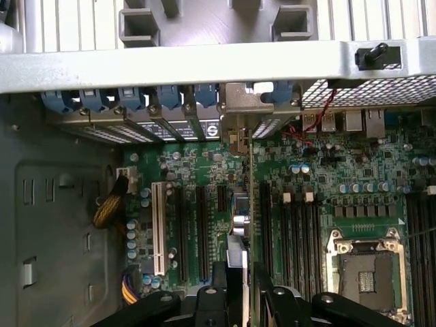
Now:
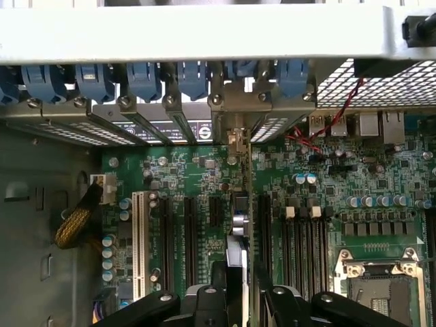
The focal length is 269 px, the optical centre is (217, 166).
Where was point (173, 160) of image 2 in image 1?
[185, 155]
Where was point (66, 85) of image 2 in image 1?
[108, 97]
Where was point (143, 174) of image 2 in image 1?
[160, 167]
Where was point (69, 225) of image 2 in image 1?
[105, 208]
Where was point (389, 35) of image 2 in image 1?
[344, 62]
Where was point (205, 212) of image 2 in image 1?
[213, 199]
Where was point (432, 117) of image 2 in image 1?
[411, 114]
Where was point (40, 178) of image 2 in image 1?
[80, 170]
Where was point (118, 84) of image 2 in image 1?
[147, 96]
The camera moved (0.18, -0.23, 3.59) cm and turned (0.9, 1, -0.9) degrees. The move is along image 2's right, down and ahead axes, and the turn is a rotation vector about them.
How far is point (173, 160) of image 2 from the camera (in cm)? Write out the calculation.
Match in image 1: (185, 155)
Lens distortion: small
Without the rotation = (185, 155) rotated by (-0.9, -1, 0.9) degrees = (180, 159)
Parallax in x = 180 - 173 = 7 px, too small to triangulate
Estimated depth ≈ 22.9 cm
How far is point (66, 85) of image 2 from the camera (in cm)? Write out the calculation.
Match in image 1: (108, 97)
Lens distortion: small
Without the rotation = (108, 97) rotated by (-0.9, -1, 0.9) degrees = (104, 99)
Parallax in x = 104 - 66 = 38 px
Pixels from centre = 104 - 217 = -113 px
Depth = (focal length · move right - pixels from centre · move ahead) / parallax = (269 · 0.18 - (-113) · 3.59) / 38 = (48.42 - (-405.67)) / 38 = 454.09 / 38 = 11.9 cm
